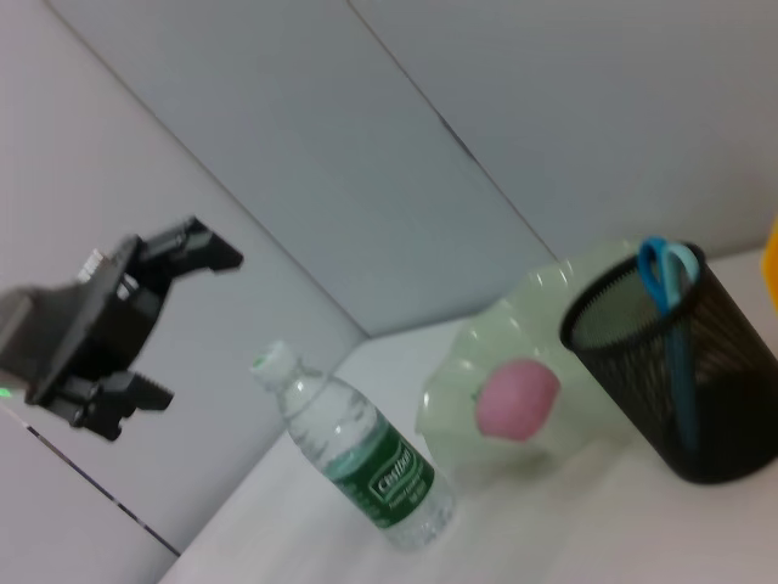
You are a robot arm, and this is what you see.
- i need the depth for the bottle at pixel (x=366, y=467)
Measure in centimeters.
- Around 50.2 cm
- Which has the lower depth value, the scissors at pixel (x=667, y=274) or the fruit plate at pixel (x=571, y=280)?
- The scissors
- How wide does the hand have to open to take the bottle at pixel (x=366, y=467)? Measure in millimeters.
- Around 57 mm
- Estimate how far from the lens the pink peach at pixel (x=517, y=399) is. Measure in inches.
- Around 19.4 in
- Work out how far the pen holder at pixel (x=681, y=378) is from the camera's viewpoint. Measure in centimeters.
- Around 36.0 cm
